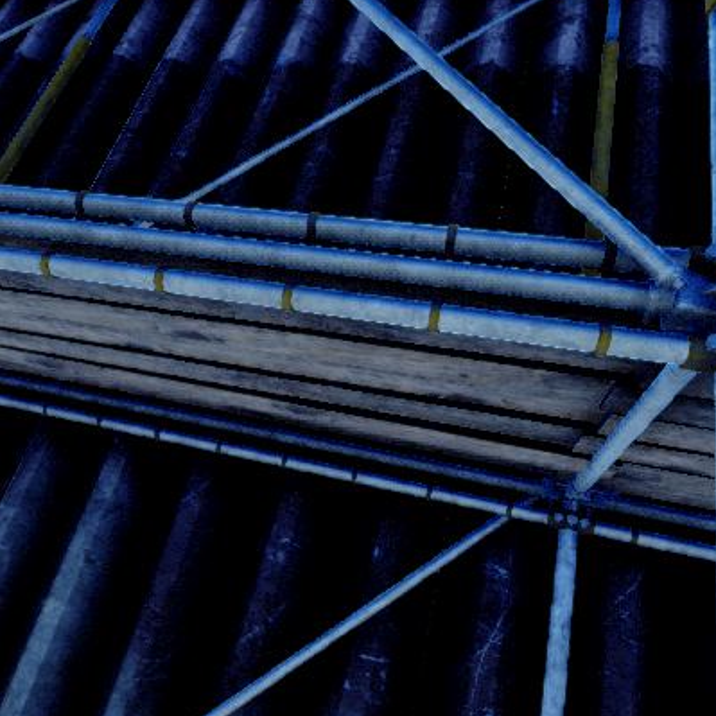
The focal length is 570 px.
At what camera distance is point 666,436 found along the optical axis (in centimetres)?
192

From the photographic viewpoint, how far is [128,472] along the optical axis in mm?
2971

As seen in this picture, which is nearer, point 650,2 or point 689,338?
point 689,338

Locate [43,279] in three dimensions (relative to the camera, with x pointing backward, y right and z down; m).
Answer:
(-1.98, -1.13, -0.28)

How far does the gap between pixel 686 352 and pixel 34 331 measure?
8.02ft

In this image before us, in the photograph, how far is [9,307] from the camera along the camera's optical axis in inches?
89.7

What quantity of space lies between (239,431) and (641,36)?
375 centimetres

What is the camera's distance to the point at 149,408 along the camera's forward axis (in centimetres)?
296

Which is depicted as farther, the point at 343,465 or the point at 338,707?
the point at 343,465

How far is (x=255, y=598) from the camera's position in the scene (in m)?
2.59

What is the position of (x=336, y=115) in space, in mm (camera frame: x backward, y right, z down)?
(-3975, -168, -1644)

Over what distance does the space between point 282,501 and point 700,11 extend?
4406mm

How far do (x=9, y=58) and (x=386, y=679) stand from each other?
566 cm

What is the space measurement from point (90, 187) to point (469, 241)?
12.3ft

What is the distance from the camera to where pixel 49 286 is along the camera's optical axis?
6.62ft

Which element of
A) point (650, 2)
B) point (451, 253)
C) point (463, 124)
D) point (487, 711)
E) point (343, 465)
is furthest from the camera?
point (650, 2)

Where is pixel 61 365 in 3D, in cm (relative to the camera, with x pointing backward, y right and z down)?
(-272, -147, 4)

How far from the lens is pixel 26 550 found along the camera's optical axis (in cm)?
288

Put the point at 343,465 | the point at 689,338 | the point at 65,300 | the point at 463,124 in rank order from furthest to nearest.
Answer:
1. the point at 463,124
2. the point at 343,465
3. the point at 65,300
4. the point at 689,338

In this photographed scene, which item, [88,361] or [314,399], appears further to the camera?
[88,361]

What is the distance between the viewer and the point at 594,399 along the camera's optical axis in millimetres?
1852

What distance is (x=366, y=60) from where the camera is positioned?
14.4 feet

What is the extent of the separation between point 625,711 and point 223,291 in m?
2.24
